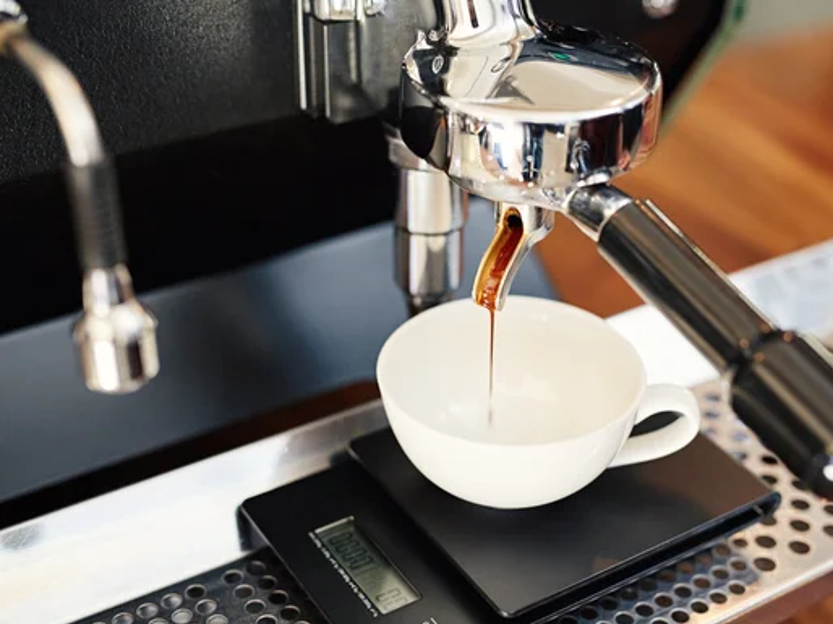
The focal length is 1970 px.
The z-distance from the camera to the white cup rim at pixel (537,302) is 70.5cm.
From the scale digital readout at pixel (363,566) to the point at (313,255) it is 16.9cm.
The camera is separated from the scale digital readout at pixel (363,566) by 65.8cm.
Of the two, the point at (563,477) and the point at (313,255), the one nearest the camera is the point at (563,477).
